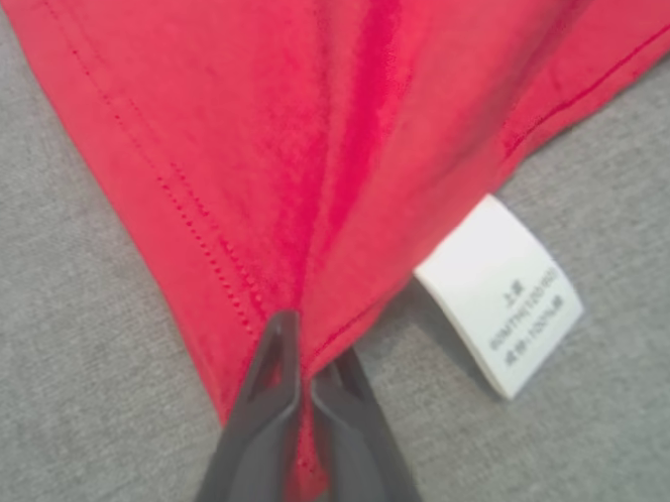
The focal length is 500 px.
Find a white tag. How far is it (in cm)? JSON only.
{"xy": [495, 280], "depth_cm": 9.4}
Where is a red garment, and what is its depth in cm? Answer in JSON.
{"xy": [311, 61], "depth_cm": 12.1}
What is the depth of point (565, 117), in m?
0.11
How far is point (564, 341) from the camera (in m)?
0.10
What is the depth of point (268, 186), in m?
0.11
